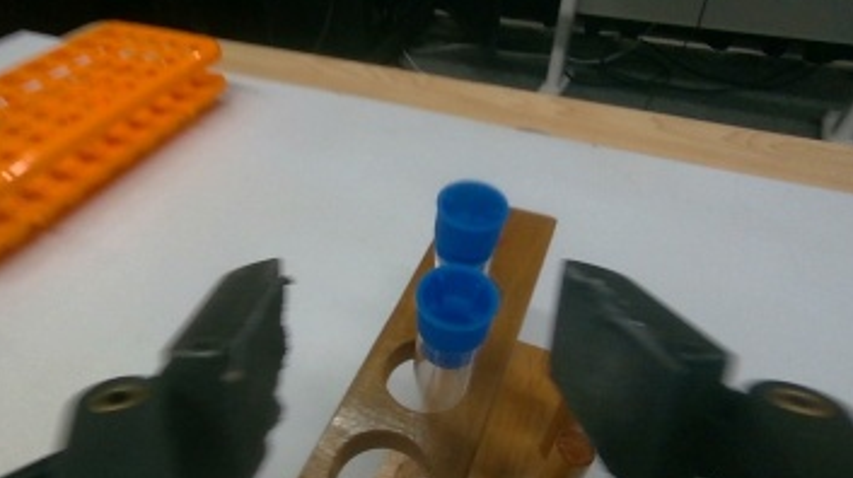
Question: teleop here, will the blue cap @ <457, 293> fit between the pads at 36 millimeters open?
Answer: yes

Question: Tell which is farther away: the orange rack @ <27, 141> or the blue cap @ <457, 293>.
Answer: the orange rack

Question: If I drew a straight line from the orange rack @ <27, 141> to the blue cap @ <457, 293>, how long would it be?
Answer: 31.4 centimeters

